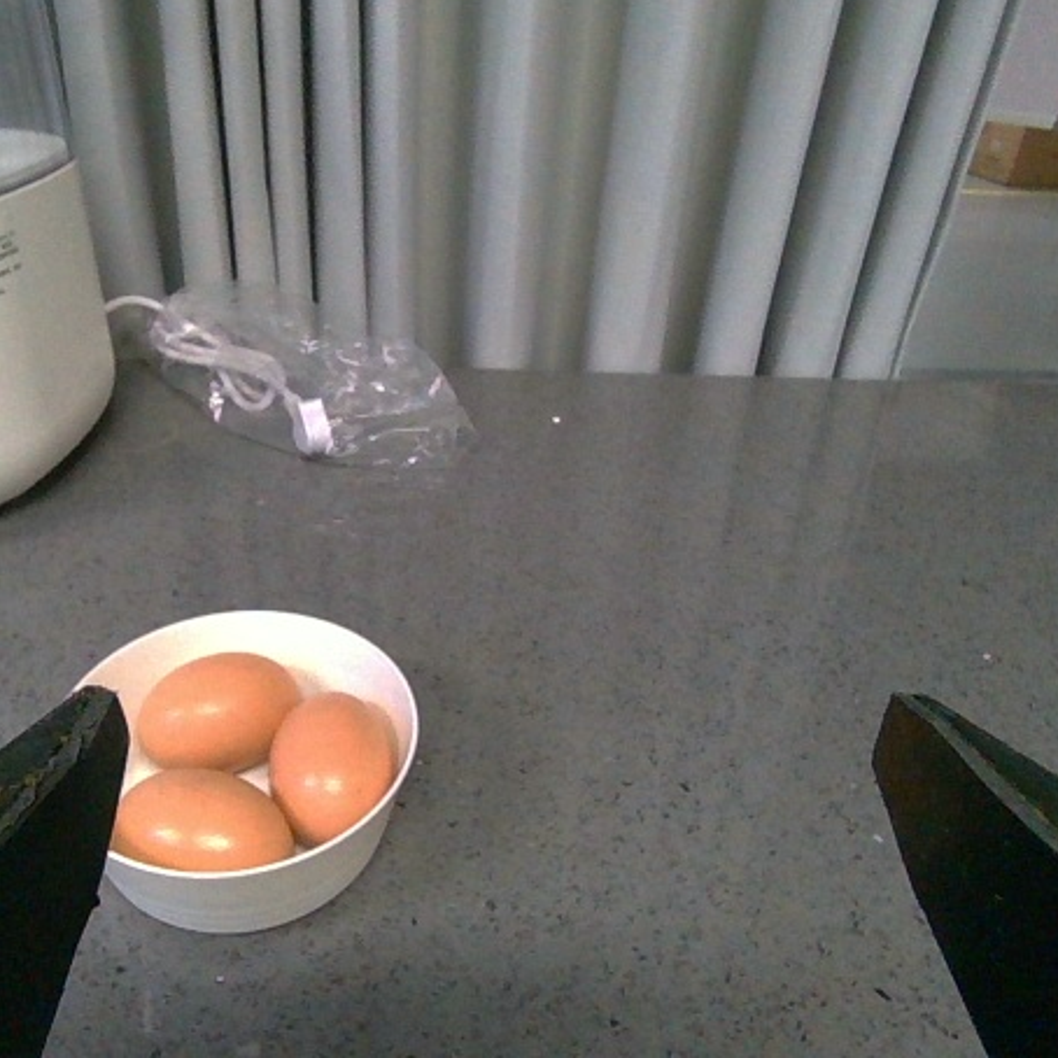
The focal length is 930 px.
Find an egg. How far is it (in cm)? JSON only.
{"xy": [213, 714], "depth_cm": 32.0}
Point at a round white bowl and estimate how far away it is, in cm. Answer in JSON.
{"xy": [327, 656], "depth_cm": 35.0}
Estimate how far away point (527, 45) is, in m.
0.585
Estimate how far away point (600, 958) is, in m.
0.284
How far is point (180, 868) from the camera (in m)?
0.270
